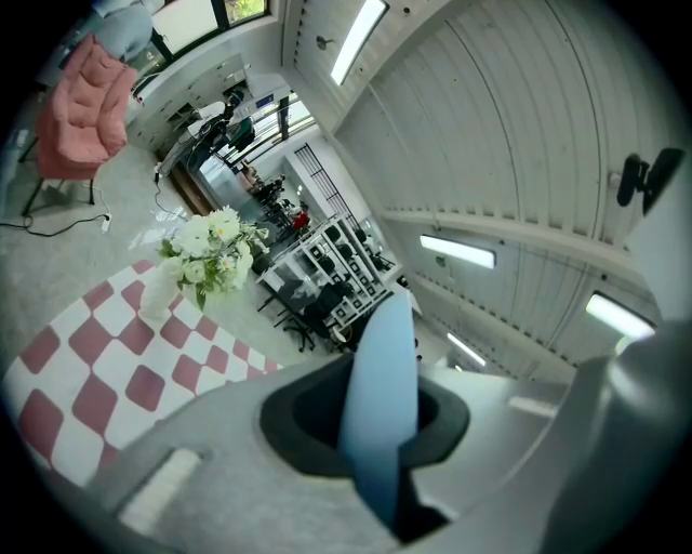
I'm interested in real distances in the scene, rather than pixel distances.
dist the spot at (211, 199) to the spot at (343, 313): 10.8 feet
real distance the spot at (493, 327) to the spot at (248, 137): 22.7 feet
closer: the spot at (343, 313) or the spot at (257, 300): the spot at (257, 300)
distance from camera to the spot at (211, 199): 6.8 feet
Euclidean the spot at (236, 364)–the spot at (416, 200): 9.5 feet
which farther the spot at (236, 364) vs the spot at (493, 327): the spot at (493, 327)
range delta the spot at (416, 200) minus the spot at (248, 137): -1.6 feet
